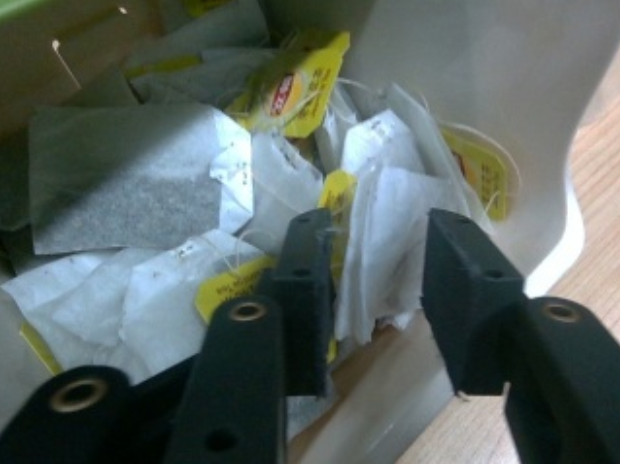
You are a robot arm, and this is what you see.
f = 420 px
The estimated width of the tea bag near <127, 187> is 3.8 cm.
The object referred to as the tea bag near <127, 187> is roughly 5.7 cm long.
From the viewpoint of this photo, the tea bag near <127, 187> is 11.1 cm away.
